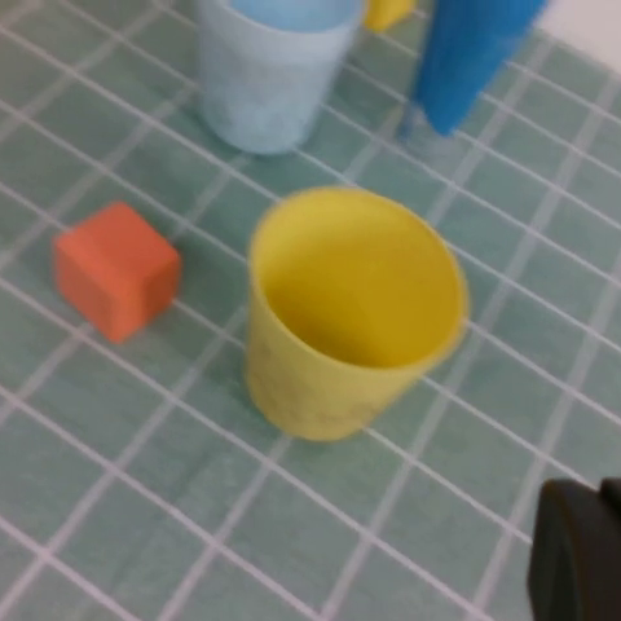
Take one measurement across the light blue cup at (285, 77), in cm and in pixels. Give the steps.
Real size ≈ 6.7 cm
Edge pixels: (199, 77), (334, 77)
Size in pixels = 334 - 199 = 135 px
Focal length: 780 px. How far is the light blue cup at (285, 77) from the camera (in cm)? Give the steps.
Depth = focal length * real size / size in pixels = 780 * 6.7 / 135 = 38.7 cm
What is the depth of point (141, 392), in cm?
33.6
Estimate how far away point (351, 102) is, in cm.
46.2
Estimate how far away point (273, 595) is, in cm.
30.5
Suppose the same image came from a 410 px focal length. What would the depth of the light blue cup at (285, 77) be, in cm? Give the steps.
Depth = focal length * real size / size in pixels = 410 * 6.7 / 135 = 20.3 cm
